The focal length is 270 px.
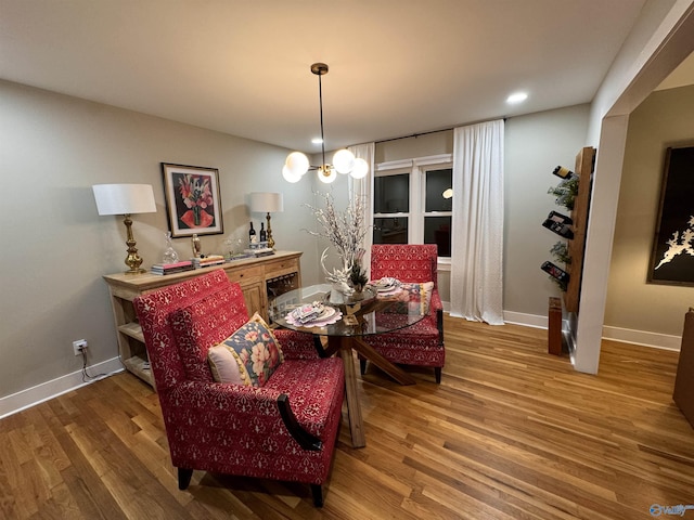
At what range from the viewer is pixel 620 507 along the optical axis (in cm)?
128

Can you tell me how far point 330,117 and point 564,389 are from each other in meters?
3.22

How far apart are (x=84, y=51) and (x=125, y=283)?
1560 mm

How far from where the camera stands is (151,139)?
2680 mm

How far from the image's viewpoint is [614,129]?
195 centimetres

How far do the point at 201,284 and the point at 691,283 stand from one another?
409 cm

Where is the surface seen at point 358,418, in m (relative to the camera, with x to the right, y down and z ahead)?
(0.07, 0.95, 1.65)

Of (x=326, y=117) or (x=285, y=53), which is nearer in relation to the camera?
(x=285, y=53)

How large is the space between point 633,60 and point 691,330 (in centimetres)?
168

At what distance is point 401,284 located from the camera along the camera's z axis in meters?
2.57

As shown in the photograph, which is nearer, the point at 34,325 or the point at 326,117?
the point at 34,325

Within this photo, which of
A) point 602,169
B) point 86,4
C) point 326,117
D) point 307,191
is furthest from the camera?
point 307,191

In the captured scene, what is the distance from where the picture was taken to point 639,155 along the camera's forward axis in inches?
100

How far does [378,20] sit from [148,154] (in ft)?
8.00

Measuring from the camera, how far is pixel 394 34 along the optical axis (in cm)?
158

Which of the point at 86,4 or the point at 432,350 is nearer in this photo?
the point at 86,4

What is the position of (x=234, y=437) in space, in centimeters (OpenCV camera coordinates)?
(-53, 83, 129)

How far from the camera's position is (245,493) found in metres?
1.41

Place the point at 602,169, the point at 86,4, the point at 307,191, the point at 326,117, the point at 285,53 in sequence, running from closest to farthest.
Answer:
1. the point at 86,4
2. the point at 285,53
3. the point at 602,169
4. the point at 326,117
5. the point at 307,191

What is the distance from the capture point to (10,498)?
1412 millimetres

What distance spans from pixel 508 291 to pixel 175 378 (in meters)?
3.45

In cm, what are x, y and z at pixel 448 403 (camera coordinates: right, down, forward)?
(74, 106, 202)

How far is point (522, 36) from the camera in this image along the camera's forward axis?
5.34ft
